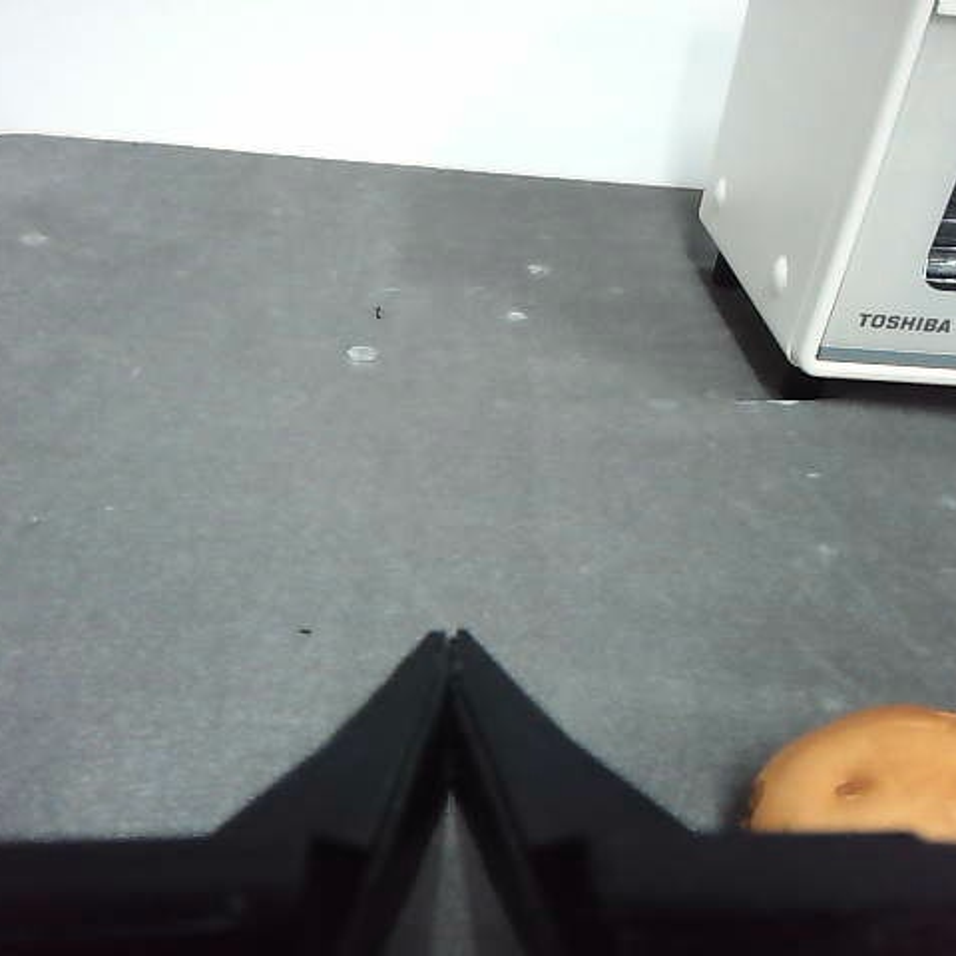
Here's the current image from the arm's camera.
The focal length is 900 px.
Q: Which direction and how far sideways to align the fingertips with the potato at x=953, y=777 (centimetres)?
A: right 10.8 centimetres
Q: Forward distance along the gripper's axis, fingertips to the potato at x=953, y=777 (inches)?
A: roughly 2.2 inches
